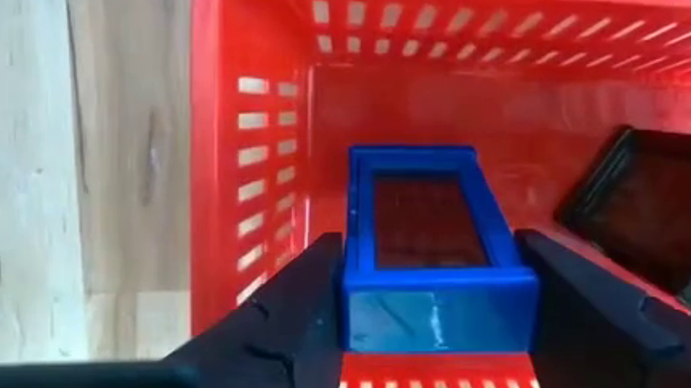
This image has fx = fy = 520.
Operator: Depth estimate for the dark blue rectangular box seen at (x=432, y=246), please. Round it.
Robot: 10 centimeters
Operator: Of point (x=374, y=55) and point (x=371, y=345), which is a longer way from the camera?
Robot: Point (x=374, y=55)
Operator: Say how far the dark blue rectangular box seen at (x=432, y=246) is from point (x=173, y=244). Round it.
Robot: 8 centimeters
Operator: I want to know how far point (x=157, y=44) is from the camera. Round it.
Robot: 14 centimeters
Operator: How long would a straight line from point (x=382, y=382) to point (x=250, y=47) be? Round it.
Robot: 10 centimeters
